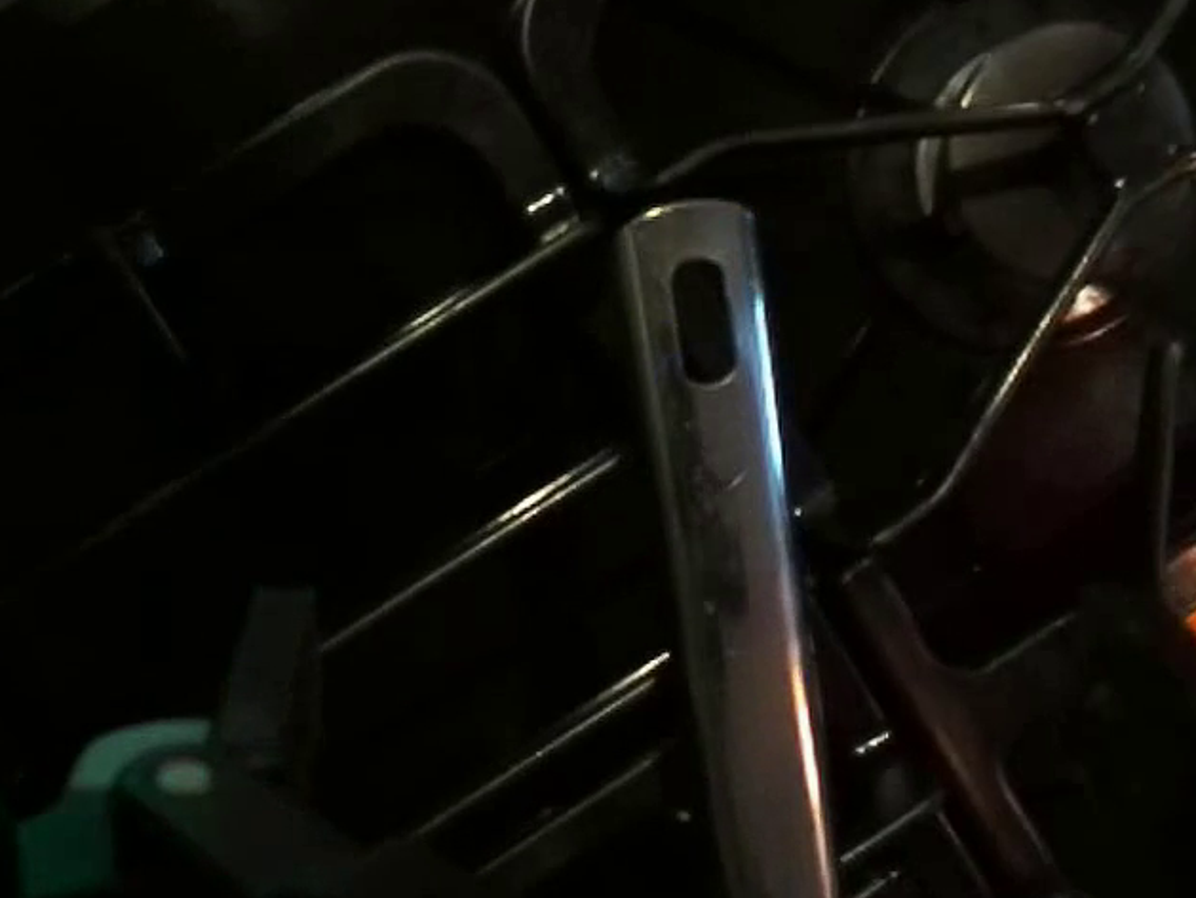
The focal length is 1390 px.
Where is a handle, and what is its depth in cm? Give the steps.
Position in the image: (733, 571)
Opposite edges: (673, 585), (797, 567)
Apparent span = √((797 − 673)² + (585 − 567)²) = 125 px
True span ≈ 2.4 cm
Depth = focal length × true span ÷ apparent span = 1390 × 2.4 ÷ 125 = 26.7 cm
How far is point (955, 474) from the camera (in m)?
0.328
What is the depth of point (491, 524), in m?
0.342
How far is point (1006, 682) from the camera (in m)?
0.355
